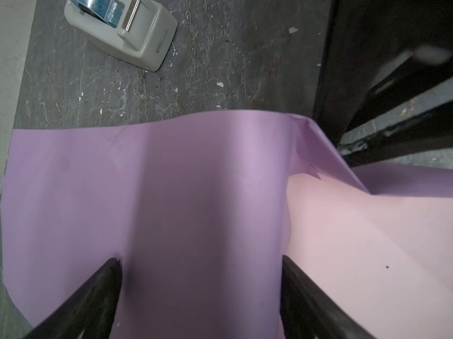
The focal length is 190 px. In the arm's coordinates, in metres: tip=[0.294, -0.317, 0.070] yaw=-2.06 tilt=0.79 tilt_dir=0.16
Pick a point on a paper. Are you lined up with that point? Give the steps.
Paper: pixel (121, 208)
Spot straight below the gripper: (235, 244)
Offset right in the picture ≈ -0.032 m
Offset up in the picture ≈ 0.030 m
Picture right, in the arm's axes = (cos(yaw), sin(yaw)) = (cos(-2.06), sin(-2.06)) = (-0.470, -0.883)
Picture up, in the arm's axes = (-sin(yaw), cos(yaw)) = (0.883, -0.470)
Move = offset right * picture right + offset up * picture up = -0.032 * (-0.470, -0.883) + 0.030 * (0.883, -0.470) = (0.042, 0.014) m
New position = tip + move = (0.294, -0.317) + (0.042, 0.014) = (0.336, -0.303) m
Length of the move = sqrt(0.042^2 + 0.014^2) = 0.044 m
Lined up (within 0.02 m)? 0.044 >= 0.02, so no
